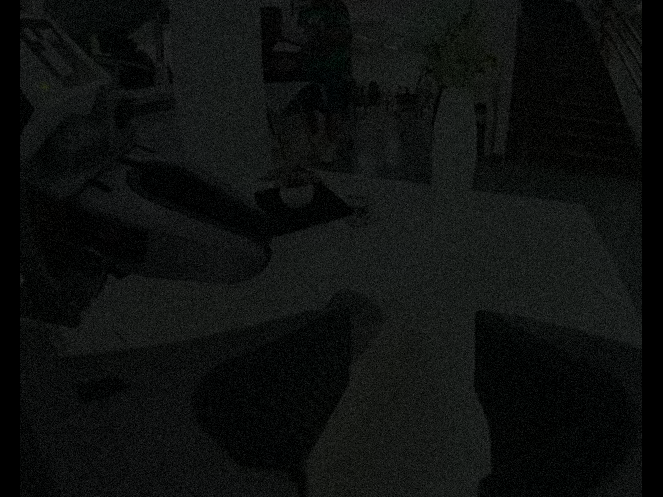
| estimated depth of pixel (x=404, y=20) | 10.3 inches |
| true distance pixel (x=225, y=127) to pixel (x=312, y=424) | 40.3 inches |
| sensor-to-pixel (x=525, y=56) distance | 56.6 inches |
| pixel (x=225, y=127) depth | 35.9 inches |
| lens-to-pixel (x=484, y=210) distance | 16.8 inches |
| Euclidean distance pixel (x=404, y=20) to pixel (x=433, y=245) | 12.6 inches |
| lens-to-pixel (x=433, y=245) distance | 14.5 inches |
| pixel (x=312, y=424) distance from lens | 3.5 inches |
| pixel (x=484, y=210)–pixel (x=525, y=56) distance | 86.7 inches |
